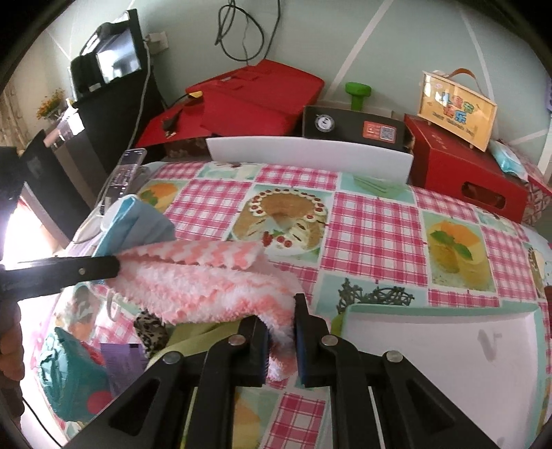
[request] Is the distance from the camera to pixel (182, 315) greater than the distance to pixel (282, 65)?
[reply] No
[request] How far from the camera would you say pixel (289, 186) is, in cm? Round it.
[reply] 30 cm
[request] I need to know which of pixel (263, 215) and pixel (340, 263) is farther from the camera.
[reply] Pixel (263, 215)
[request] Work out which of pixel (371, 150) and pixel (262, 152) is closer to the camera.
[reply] Pixel (371, 150)
